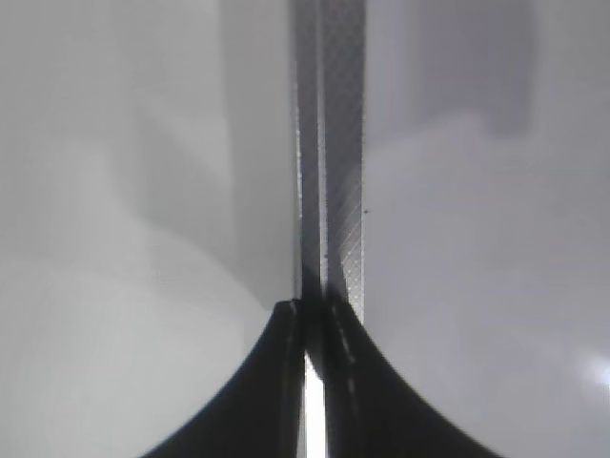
Pixel (185, 86) lies at roughly 116 mm from the camera.
Looking at pixel (341, 312) and pixel (139, 417), the camera sits closer to pixel (341, 312).
The camera is separated from pixel (388, 371) by 84 mm.
The additional distance from the camera to pixel (116, 353), beyond pixel (132, 82), is 22 mm.
Between pixel (341, 312) and pixel (116, 353), the distance is 72 mm.
The depth at pixel (243, 136) is 120 mm.
